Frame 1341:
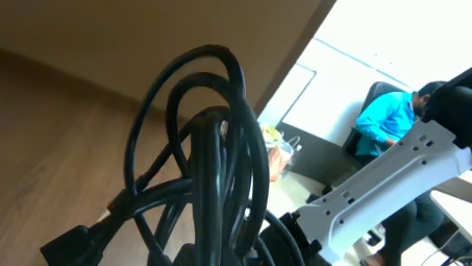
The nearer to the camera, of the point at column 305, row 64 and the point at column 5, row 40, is the point at column 5, row 40.
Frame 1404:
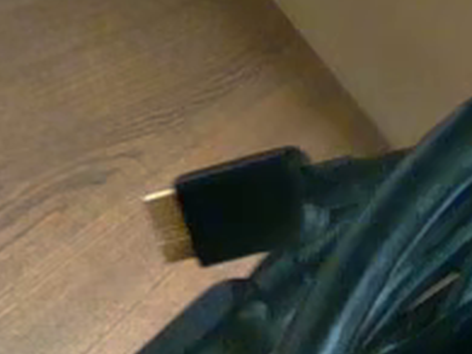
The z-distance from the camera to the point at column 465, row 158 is 8.8 centimeters.
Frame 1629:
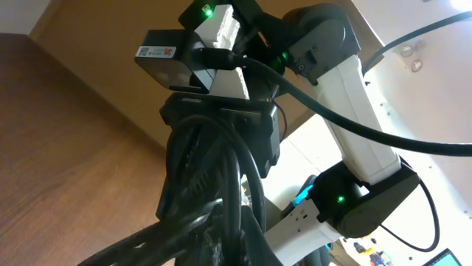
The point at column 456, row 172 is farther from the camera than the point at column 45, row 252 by 240.8 centimeters.
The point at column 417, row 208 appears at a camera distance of 279.1 centimeters.
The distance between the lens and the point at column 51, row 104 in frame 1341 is 68.3 centimeters.
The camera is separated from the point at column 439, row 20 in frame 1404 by 81.6 centimeters.
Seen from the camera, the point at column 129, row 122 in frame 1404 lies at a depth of 57.9 centimeters.
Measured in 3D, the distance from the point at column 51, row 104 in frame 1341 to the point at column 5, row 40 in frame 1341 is 25.2 centimeters.
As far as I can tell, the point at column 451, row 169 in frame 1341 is 38.0 centimeters from the camera.
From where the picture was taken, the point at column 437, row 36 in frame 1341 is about 254.8 centimeters away.
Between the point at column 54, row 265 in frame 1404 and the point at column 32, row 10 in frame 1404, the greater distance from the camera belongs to the point at column 32, row 10 in frame 1404.
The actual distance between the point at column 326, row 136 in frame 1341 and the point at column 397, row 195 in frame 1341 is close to 260.3 centimeters.
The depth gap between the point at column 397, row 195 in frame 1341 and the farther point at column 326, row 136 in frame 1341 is 253.7 centimeters.
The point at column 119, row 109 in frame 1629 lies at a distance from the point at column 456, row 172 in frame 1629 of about 362.0 centimeters.
